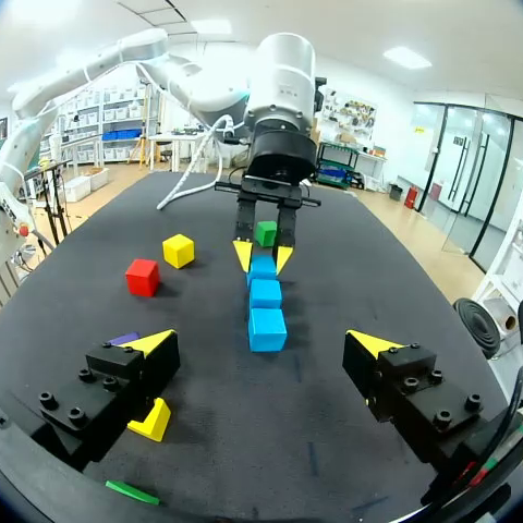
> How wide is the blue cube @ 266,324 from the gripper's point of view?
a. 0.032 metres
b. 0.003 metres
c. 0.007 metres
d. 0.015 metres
a. 0.032 metres
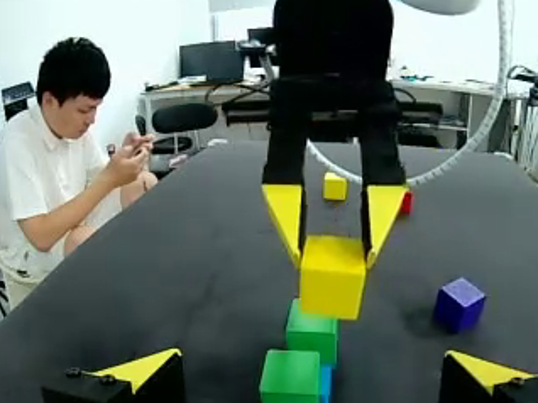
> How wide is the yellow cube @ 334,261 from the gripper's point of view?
0.031 metres.
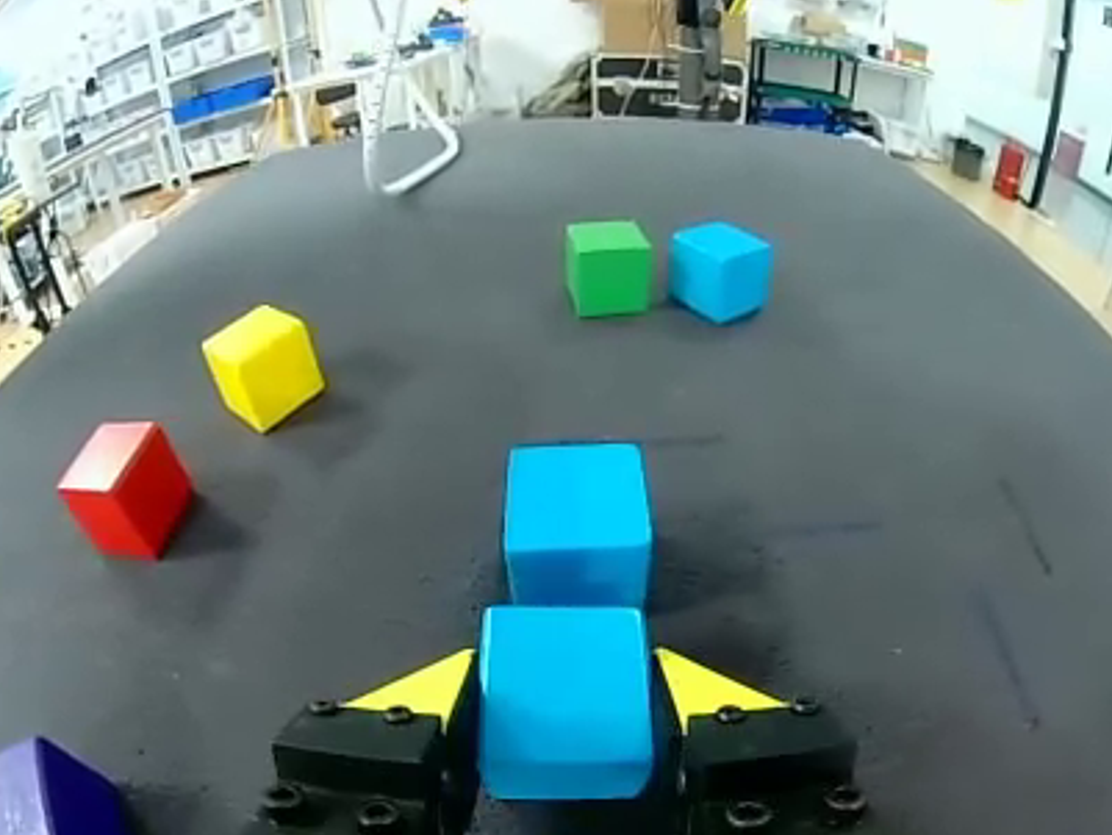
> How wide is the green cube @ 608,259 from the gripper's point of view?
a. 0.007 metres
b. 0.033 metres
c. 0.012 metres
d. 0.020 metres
b. 0.033 metres
